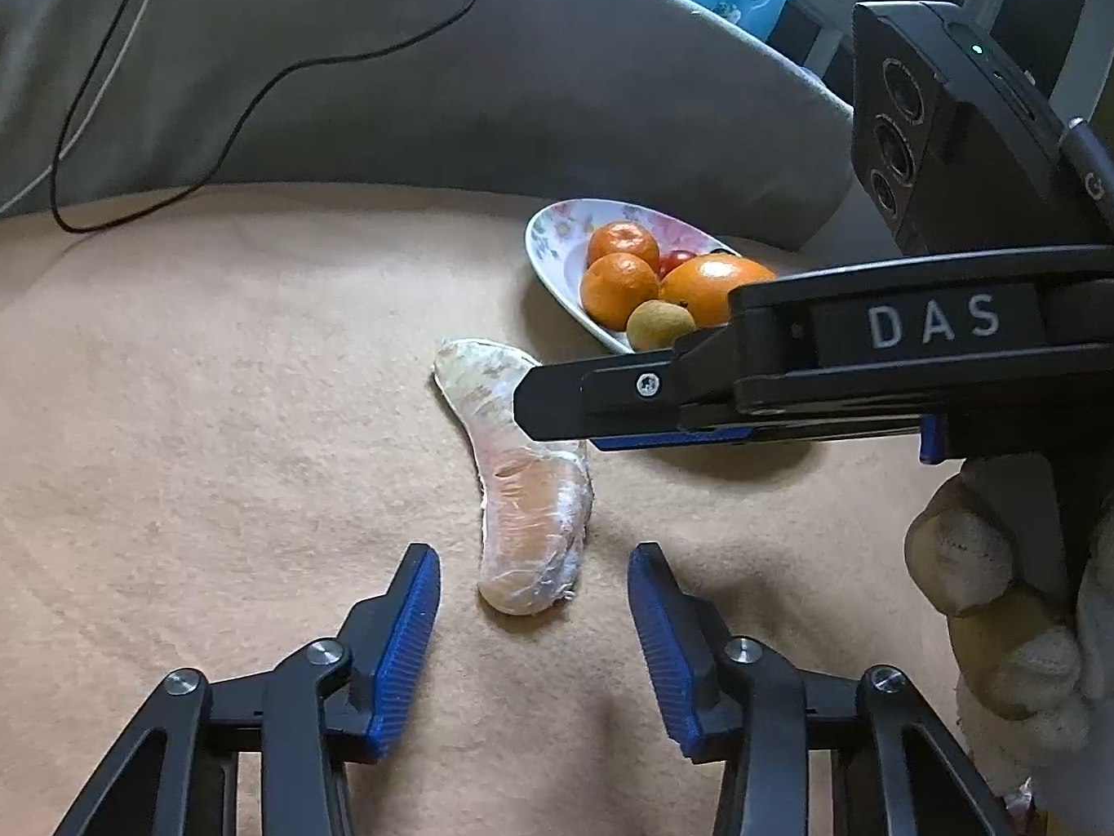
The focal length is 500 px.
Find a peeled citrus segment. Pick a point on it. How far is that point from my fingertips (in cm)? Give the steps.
Where the fingertips would meet: at (533, 558), depth ≈ 13.1 cm
Peeled citrus segment: at (537, 494), depth ≈ 14.9 cm
Ahead = object depth - fingertip depth = 14.9 - 13.1 = 1.8 cm
Right of the fingertips ≈ 0.1 cm
Down from the fingertips ≈ -1.5 cm
Distance = √(ahead² + right² + down²) = √(1.8² + 0.1² + (-1.5)²) = 2.3 cm
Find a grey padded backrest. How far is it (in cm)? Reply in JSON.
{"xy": [578, 81], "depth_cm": 28.0}
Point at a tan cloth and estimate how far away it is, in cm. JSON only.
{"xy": [175, 438], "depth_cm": 13.7}
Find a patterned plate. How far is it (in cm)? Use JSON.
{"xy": [560, 232], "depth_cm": 26.6}
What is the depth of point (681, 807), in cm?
10.6
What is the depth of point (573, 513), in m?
0.14
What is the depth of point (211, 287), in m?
0.19
